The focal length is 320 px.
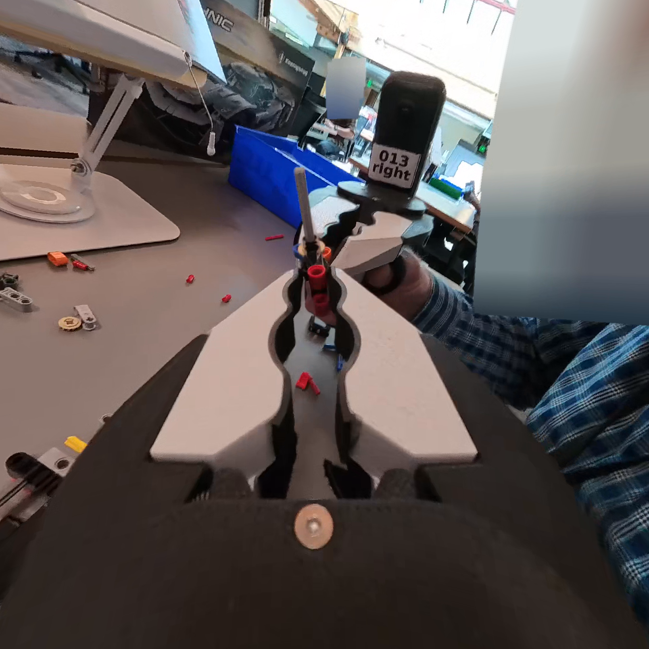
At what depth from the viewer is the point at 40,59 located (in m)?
3.057

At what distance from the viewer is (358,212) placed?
0.735 ft

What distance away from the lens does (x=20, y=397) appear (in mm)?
180

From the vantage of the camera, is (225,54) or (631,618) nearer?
(631,618)

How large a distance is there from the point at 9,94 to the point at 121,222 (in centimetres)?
322.7

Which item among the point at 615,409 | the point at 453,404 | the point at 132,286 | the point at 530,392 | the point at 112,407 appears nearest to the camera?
the point at 453,404

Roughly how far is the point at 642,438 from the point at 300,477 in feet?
0.729

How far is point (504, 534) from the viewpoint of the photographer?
5.4cm

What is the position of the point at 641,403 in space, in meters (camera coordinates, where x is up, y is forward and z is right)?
(-0.053, 0.230, 0.218)

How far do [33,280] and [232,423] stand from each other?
27.4 cm

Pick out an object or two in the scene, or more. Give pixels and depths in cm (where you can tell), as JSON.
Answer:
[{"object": "white book stand", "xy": [38, 196], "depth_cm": 29.8}, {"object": "red connector", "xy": [317, 287], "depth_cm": 13.3}, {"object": "long grey axle", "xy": [305, 204], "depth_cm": 12.9}, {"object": "grey table", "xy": [182, 336]}]

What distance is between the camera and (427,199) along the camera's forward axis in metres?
1.842

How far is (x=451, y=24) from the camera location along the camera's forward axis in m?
4.507

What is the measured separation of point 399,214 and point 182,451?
21.6 centimetres

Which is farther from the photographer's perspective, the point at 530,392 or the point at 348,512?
the point at 530,392

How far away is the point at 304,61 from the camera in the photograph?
0.643 meters

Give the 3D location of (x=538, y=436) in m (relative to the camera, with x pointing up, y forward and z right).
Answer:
(-0.094, 0.285, 0.183)

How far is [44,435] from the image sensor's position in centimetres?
17.3
